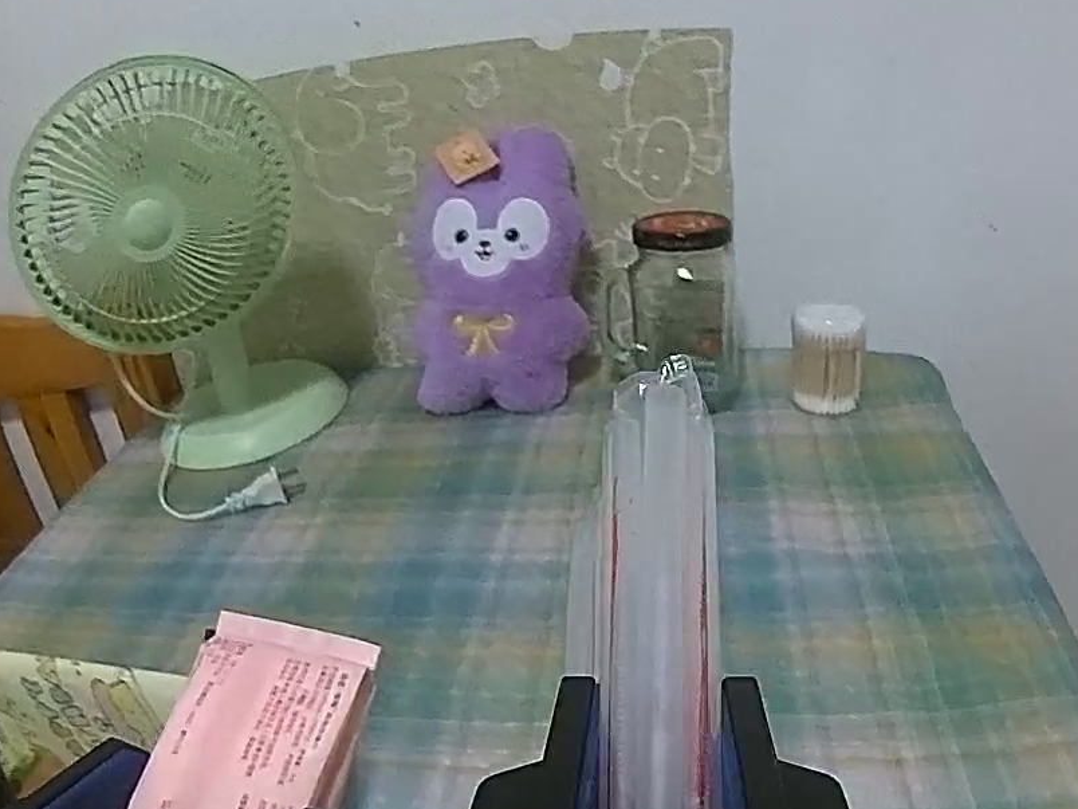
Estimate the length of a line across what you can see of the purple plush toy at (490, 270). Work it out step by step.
True span ≈ 12.3 cm
Edges: (418, 273), (574, 267)
Span in the image = sqrt((574 - 418)^2 + (273 - 267)^2) = 156 px
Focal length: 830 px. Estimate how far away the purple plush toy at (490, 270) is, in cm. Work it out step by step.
Depth = focal length * true span / span in the image = 830 * 12.3 / 156 = 65.4 cm
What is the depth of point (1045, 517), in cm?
80.7
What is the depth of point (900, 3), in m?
0.56
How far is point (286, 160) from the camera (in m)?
0.49
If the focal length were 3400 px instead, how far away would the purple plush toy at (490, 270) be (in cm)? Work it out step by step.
Depth = focal length * true span / span in the image = 3400 * 12.3 / 156 = 268.1 cm
